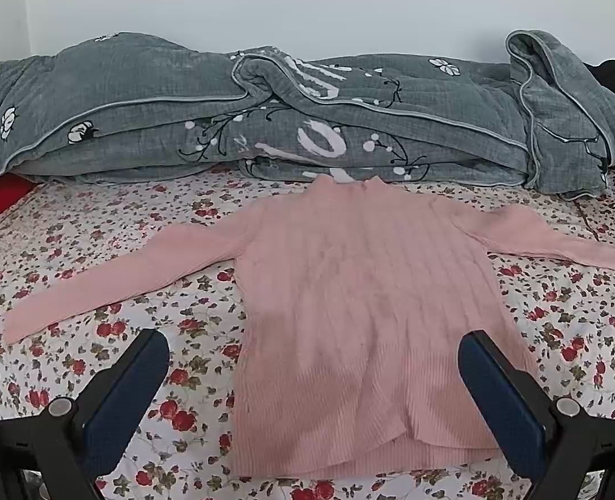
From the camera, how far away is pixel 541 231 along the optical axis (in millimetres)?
484

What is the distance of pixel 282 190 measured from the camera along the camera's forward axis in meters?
0.649

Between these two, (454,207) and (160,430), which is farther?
(454,207)

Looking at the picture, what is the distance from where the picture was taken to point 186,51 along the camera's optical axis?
2.222ft

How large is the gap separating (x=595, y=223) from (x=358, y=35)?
745 millimetres

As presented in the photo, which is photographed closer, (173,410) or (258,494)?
(258,494)

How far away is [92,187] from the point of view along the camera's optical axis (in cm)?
68.6

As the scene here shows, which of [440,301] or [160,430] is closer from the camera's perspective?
[160,430]

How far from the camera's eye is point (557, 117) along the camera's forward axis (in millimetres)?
549

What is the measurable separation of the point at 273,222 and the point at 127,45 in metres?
0.562

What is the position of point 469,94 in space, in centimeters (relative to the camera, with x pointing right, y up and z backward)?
(35.2, 33.5, -63.9)

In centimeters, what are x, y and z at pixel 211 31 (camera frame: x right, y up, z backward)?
(-26.5, 58.7, -78.2)

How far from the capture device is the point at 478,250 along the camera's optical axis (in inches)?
19.11

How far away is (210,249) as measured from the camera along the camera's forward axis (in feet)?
1.640

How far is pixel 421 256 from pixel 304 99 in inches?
15.01

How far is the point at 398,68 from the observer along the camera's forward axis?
76.3 cm

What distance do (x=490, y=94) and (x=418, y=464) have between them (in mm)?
724
